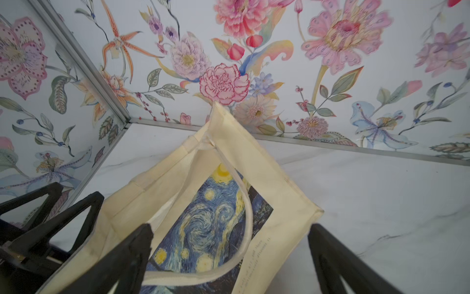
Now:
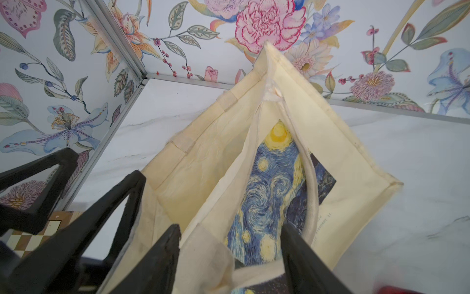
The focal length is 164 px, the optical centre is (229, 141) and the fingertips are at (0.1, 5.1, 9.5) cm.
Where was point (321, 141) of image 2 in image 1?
[259, 177]
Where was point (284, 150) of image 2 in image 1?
[228, 183]
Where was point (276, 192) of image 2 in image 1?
[221, 218]
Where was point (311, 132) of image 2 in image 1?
[250, 169]
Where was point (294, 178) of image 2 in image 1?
[236, 206]
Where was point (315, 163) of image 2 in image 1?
[254, 194]
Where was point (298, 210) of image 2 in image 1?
[240, 235]
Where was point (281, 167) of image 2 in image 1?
[226, 197]
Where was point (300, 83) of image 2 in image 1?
[241, 131]
